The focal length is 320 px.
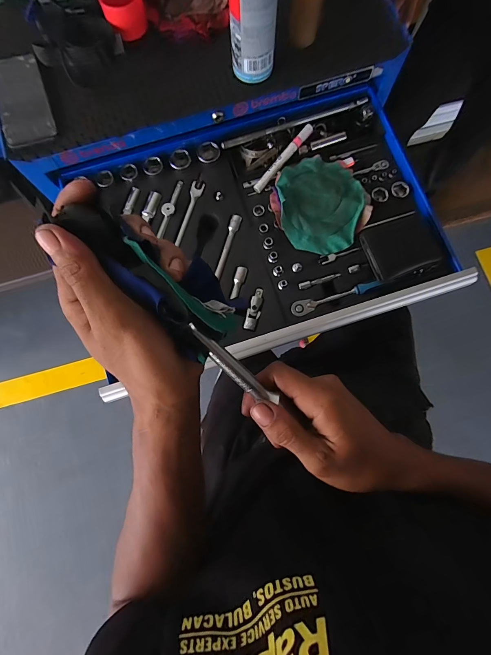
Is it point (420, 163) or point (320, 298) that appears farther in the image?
point (420, 163)

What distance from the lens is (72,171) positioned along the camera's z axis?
0.573 metres

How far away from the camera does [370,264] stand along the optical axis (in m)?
0.537

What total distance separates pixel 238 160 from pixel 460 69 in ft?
3.039

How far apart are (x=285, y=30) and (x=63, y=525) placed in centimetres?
187.8

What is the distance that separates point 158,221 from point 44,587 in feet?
5.303

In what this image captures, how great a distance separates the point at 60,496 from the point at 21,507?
0.473 feet

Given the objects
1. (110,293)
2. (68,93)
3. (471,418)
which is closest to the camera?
(110,293)

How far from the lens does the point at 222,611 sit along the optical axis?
216 mm

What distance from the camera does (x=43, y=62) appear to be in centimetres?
52.7

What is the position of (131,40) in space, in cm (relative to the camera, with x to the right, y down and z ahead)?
(-18.9, -47.6, 53.6)

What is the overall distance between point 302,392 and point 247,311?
291 mm

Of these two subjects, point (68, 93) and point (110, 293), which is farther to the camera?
point (68, 93)

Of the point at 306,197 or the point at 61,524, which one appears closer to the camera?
the point at 306,197

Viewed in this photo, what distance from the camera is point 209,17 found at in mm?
544

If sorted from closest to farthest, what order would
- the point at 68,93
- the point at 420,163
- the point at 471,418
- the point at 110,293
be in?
the point at 110,293 → the point at 68,93 → the point at 420,163 → the point at 471,418

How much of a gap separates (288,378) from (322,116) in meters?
0.553

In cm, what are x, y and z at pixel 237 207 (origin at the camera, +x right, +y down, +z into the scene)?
(-1.5, -21.3, 57.2)

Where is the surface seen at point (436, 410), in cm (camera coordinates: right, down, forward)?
(101.9, 44.1, 172.4)

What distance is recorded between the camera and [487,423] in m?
1.560

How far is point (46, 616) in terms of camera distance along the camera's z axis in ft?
4.293

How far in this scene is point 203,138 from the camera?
0.585m

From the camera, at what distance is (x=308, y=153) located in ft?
1.906
